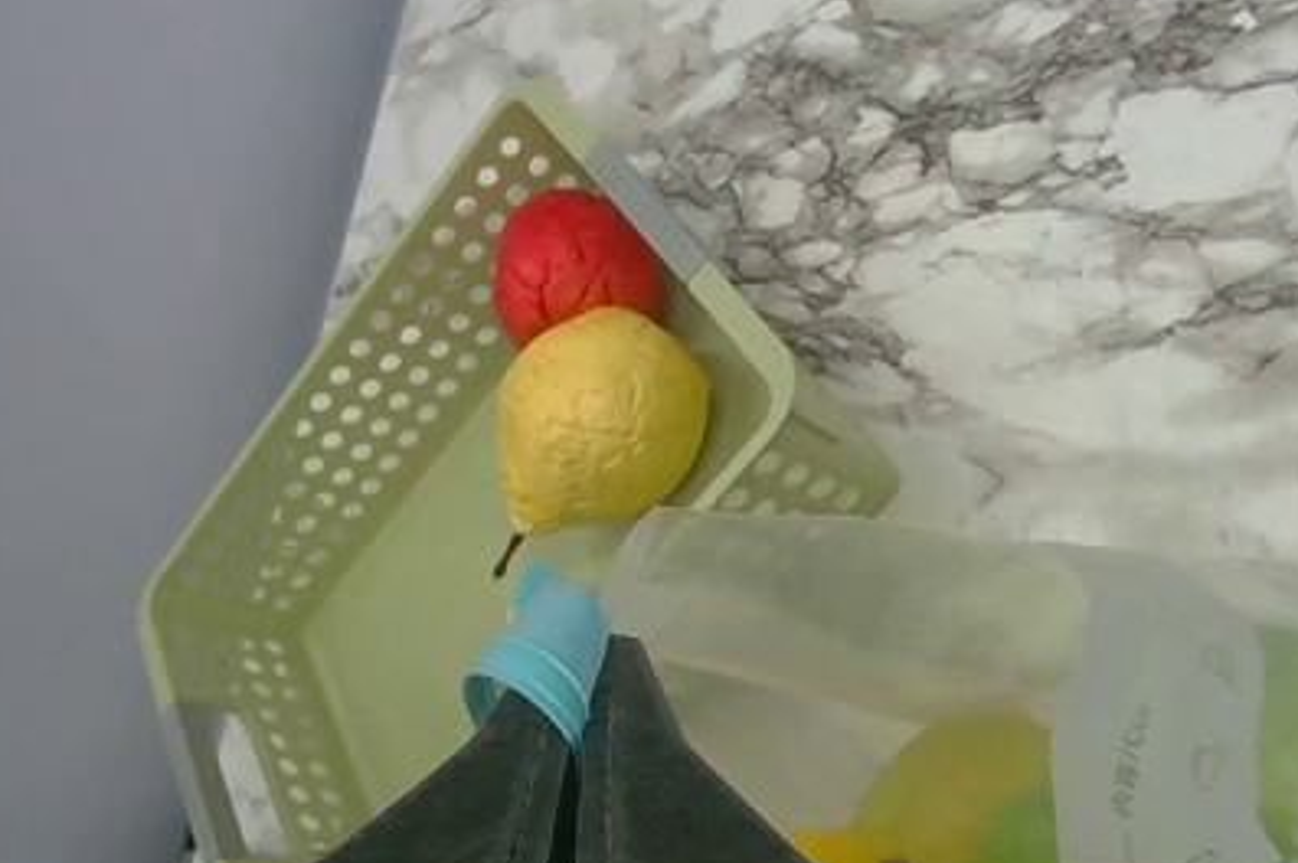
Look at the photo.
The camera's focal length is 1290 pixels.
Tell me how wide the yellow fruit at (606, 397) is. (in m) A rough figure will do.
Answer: I'd say 0.08 meters.
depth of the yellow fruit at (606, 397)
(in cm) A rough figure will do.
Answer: Somewhere near 44 centimeters.
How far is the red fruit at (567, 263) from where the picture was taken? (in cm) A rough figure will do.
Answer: About 48 centimeters.
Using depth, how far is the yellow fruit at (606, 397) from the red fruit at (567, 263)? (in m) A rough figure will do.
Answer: Looks like 0.07 meters.
